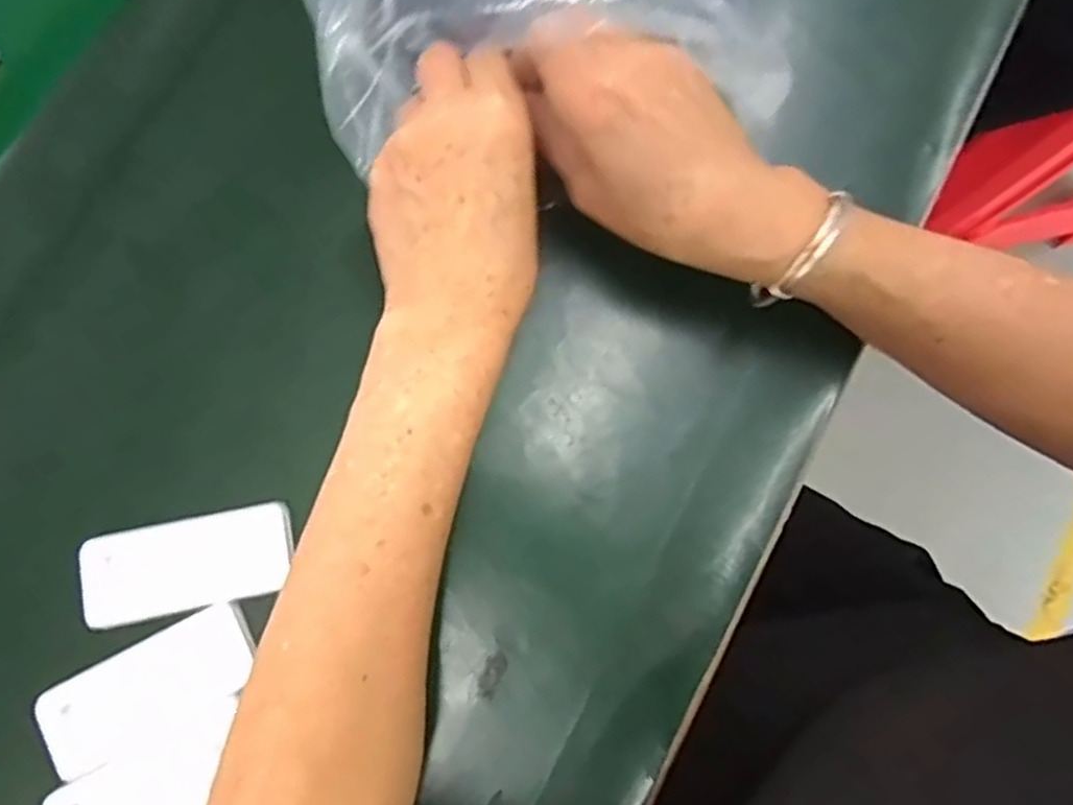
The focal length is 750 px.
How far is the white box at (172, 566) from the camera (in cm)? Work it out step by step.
Endpoints: (80, 588), (293, 545)
Physical size ≈ 9.2 cm
Size in the image = √((293 − 80)² + (588 − 545)²) = 217 px
Distance = focal length × physical size / size in the image = 750 × 9.2 / 217 = 31.8 cm
